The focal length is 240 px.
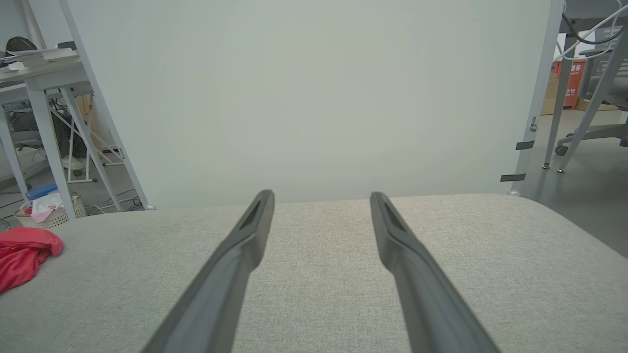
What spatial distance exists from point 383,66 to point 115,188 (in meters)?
2.098

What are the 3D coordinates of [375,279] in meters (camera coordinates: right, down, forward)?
(0.075, 0.123, 0.285)

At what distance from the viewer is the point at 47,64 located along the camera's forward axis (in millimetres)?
761

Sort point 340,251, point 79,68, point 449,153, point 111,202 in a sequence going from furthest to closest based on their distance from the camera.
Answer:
1. point 111,202
2. point 79,68
3. point 449,153
4. point 340,251

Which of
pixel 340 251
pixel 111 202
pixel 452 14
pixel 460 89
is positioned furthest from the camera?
pixel 111 202

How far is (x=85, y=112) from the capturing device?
7.098 ft

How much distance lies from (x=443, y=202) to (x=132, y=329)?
0.496 meters

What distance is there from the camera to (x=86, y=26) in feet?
2.015

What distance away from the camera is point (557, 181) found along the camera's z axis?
3.908ft

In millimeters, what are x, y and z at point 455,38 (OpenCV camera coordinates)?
(325, -312, 533)

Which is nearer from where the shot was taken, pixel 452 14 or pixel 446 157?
pixel 452 14

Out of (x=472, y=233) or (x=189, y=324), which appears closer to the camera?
(x=189, y=324)

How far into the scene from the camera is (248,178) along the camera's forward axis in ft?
2.457

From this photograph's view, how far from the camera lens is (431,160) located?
66.0cm

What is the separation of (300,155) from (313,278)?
444mm

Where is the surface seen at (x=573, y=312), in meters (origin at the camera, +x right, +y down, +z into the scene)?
(0.260, 0.136, 0.222)

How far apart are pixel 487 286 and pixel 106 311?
44.7 centimetres

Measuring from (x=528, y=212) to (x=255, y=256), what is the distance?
0.494 meters

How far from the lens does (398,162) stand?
0.672m

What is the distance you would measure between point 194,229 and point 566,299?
519 millimetres

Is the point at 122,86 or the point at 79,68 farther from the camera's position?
the point at 79,68

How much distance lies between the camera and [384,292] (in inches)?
10.45

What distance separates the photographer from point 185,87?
0.652m
